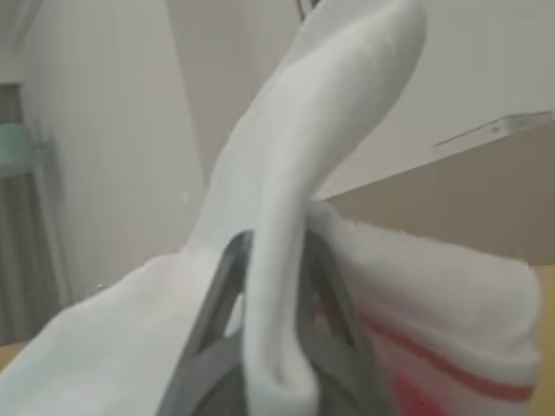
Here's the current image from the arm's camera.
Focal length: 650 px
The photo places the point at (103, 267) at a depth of 2.9 meters.
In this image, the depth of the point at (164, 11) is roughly 2.1 meters.
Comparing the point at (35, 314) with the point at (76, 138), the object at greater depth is the point at (35, 314).
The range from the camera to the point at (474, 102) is 1.5 meters.
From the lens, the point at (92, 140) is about 2.8 meters away.
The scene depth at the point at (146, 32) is 2.2 meters.
